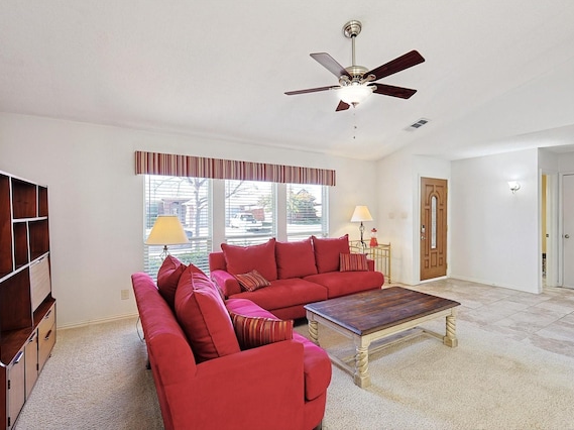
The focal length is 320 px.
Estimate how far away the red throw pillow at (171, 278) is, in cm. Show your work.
Edge pixels: (168, 254), (173, 308)
Real size ≈ 37.4 cm
Apparent size = √((173 − 168)² + (308 − 254)²) = 54 px
Distance = focal length × real size / apparent size = 320 × 37.4 / 54 = 221.6 cm
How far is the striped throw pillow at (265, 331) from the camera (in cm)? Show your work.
Edge pixels: (233, 328), (293, 335)
Real size ≈ 33.9 cm
Apparent size = √((293 − 233)² + (335 − 328)²) = 60 px
Distance = focal length × real size / apparent size = 320 × 33.9 / 60 = 180.8 cm
